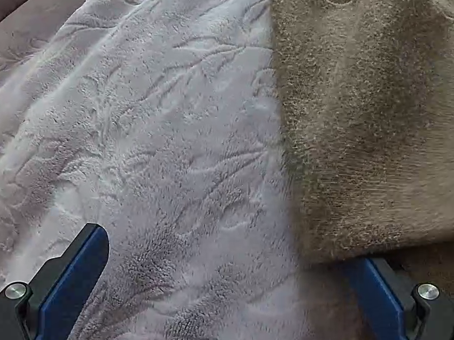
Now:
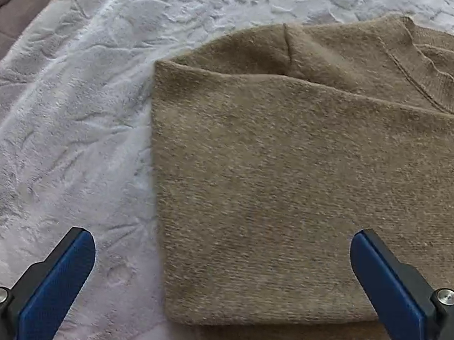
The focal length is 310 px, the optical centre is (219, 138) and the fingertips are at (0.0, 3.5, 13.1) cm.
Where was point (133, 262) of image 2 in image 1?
[258, 196]
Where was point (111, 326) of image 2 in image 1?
[225, 285]
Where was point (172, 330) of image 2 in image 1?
[309, 283]
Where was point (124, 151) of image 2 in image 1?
[235, 70]
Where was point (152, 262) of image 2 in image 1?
[281, 195]
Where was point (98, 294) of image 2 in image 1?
[208, 243]
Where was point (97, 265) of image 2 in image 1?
[208, 203]
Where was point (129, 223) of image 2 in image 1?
[251, 149]
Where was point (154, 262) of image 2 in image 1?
[284, 195]
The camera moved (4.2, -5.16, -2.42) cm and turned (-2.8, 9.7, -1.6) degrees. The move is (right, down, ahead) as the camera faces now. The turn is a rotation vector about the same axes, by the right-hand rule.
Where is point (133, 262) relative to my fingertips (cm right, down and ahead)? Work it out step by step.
Same point in image 1: (258, 196)
Lens distortion: too large to triangulate
Depth ≈ 16.0 cm
Right of the camera ≈ -4.9 cm
Down from the camera ≈ 7.0 cm
From the fingertips = (right, down, depth) − fingertips = (-4.9, 7.0, 16.0) − (0.0, 3.5, 13.1) = (-4.9, 3.5, 2.9) cm
Would closing now pinch that exact spot? no
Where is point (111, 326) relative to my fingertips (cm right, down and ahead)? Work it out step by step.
Same point in image 1: (225, 285)
Lens distortion: too large to triangulate
Depth ≈ 14.4 cm
Right of the camera ≈ -6.1 cm
Down from the camera ≈ 10.6 cm
From the fingertips = (right, down, depth) − fingertips = (-6.1, 10.6, 14.4) − (0.0, 3.5, 13.1) = (-6.1, 7.1, 1.3) cm
Would closing now pinch that exact spot? no
